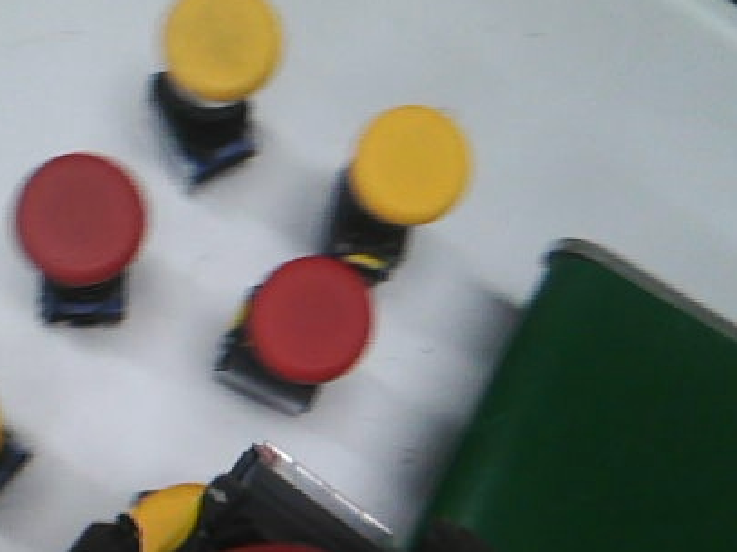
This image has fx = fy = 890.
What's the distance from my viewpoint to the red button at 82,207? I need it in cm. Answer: 25.4 cm
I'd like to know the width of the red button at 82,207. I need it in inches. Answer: 1.4 in
